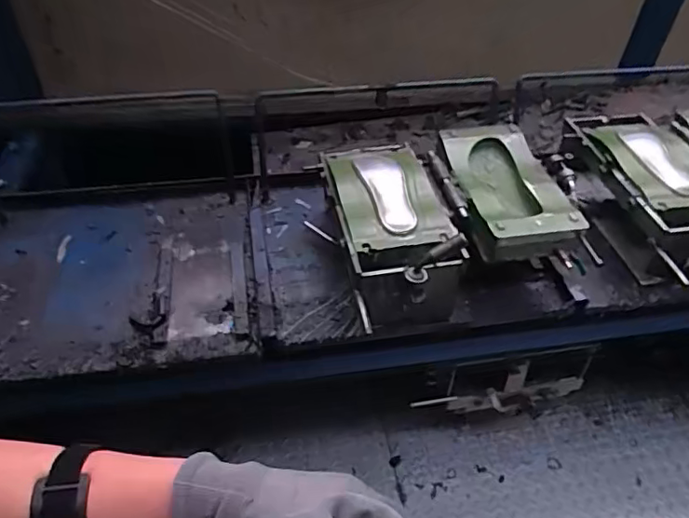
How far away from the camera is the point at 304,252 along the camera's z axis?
3.770 feet

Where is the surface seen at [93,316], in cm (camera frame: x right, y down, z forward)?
(-47.4, 10.8, 103.5)

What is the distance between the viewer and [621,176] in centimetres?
111.4

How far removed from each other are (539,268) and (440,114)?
0.852m

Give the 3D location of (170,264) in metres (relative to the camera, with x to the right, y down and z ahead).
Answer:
(-0.351, 0.010, 1.108)

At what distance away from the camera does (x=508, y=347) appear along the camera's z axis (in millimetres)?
1175

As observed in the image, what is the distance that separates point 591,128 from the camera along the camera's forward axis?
1.272 metres

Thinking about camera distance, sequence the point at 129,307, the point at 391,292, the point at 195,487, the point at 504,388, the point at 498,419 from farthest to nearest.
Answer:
the point at 498,419, the point at 504,388, the point at 129,307, the point at 391,292, the point at 195,487

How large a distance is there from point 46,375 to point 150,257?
29.8 centimetres

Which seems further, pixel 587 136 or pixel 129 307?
pixel 587 136

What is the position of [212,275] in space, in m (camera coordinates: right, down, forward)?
(-0.269, 0.033, 1.118)

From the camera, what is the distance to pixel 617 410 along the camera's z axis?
5.432 feet

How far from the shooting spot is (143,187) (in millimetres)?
1258

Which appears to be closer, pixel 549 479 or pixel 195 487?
pixel 195 487

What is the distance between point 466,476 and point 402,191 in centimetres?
87.2

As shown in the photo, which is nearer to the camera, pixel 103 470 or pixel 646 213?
pixel 103 470

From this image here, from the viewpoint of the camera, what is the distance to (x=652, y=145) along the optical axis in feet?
3.966

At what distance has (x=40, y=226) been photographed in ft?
4.033

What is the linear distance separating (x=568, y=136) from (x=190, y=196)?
878 millimetres

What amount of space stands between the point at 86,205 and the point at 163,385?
47.9 centimetres

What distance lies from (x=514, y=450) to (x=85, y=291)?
1.197 metres

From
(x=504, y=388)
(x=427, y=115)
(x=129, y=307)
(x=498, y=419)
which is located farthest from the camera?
(x=427, y=115)

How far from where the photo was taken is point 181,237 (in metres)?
1.182
